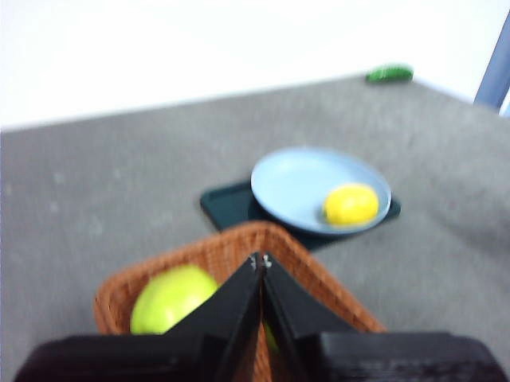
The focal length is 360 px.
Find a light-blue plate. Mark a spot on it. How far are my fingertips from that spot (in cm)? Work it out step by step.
Where the fingertips would meet: at (260, 264), depth ≈ 13.3 cm
Light-blue plate: at (292, 179), depth ≈ 59.0 cm
Forward = object depth − fingertip depth = 59.0 − 13.3 = 45.7 cm
Right of the fingertips ≈ 5.2 cm
Down from the fingertips ≈ -4.7 cm
Distance = √(forward² + right² + down²) = √(45.7² + 5.2² + (-4.7)²) = 46.2 cm
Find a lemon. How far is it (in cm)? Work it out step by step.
Position in the image: (351, 203)
Opposite edges: (323, 204), (378, 204)
Size in pixels = 378 − 323 = 55 px
True size ≈ 7.0 cm
Distance from the camera = focal length × true size / size in pixels = 360 × 7.0 / 55 = 45.8 cm
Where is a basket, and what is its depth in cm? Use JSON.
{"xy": [218, 254], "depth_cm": 37.7}
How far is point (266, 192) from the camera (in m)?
0.548
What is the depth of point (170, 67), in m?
0.775
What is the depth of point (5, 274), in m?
0.399
